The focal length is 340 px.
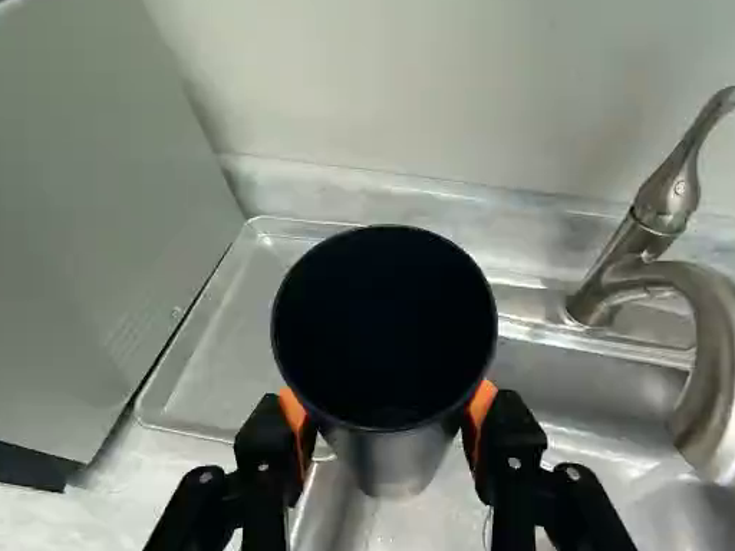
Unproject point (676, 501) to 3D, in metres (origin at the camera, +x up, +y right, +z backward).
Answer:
(-0.229, 0.314, -0.303)

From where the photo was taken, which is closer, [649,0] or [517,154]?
[649,0]

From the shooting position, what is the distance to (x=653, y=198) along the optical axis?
287 millimetres

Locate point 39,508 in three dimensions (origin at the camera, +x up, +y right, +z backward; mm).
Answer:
(-231, -326, -322)

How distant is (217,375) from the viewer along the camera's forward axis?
40.0cm

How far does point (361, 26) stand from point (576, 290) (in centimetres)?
38.5

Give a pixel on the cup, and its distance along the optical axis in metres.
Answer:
[386, 355], 0.178 metres

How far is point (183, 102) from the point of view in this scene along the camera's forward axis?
39.2 centimetres

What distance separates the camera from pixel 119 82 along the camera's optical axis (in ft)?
1.05

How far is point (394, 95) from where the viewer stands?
0.40 m

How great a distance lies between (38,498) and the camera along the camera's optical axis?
32.8 centimetres

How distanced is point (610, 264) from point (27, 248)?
19.62 inches

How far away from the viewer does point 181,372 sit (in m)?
0.40

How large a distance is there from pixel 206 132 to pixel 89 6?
221 millimetres

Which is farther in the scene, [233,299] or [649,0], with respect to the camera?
[233,299]

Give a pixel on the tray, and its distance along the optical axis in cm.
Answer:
[230,360], 41.2 cm

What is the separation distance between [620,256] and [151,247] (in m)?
0.47

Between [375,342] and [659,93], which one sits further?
[659,93]

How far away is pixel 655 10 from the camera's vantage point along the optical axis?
28.6 centimetres
